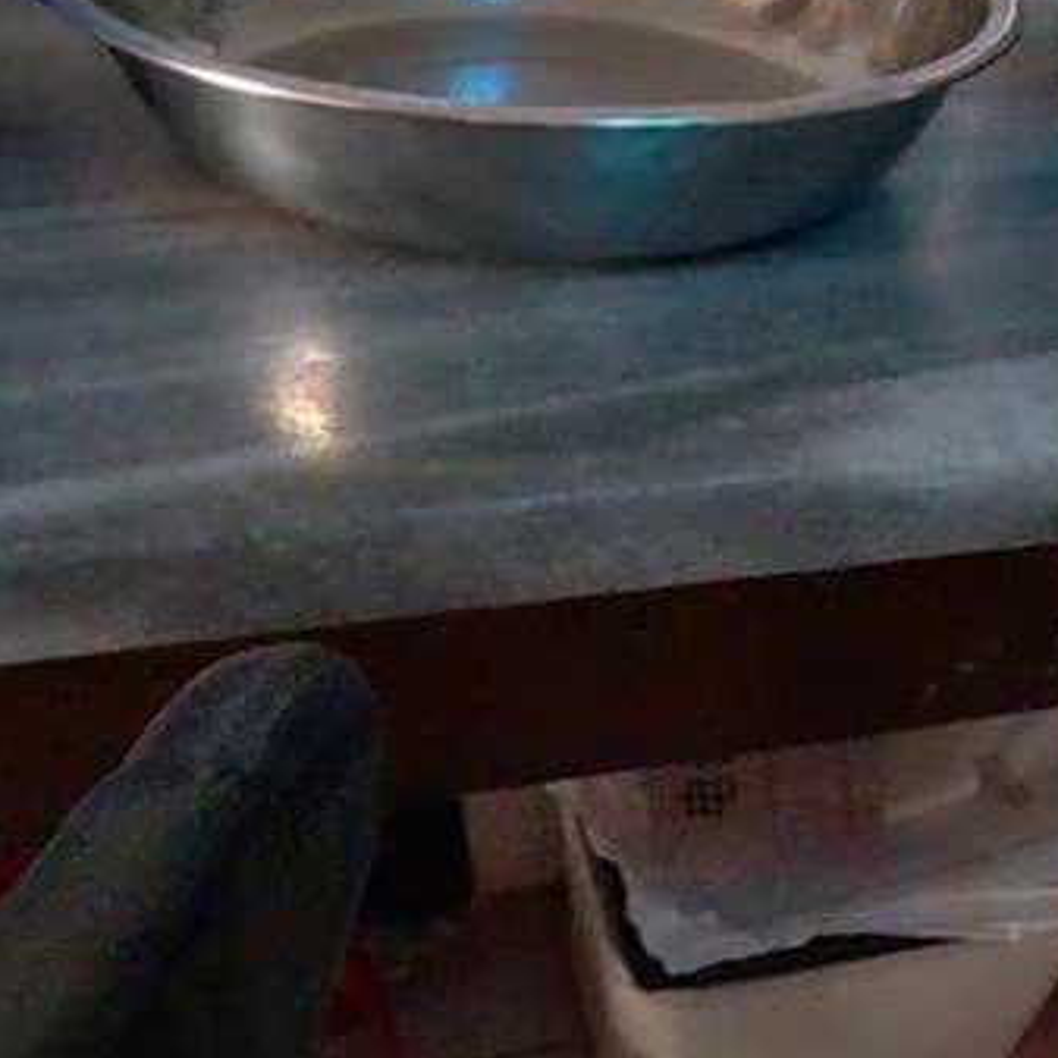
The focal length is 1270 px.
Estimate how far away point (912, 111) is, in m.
0.188
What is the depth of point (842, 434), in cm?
16.6
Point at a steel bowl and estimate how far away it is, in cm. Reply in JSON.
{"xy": [469, 124], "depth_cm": 17.0}
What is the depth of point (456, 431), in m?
0.157
